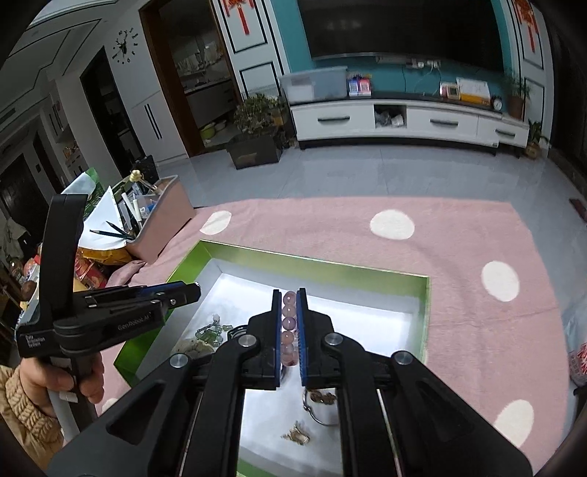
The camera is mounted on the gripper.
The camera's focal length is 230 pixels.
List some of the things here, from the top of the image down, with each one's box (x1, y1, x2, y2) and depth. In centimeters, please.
1. clear plastic storage bin: [281, 66, 347, 105], 129.7 cm
2. potted plant: [226, 94, 282, 169], 154.5 cm
3. white tv cabinet: [291, 98, 529, 149], 119.2 cm
4. pink storage box: [126, 175, 195, 264], 43.0 cm
5. green cardboard box: [114, 240, 430, 477], 31.2 cm

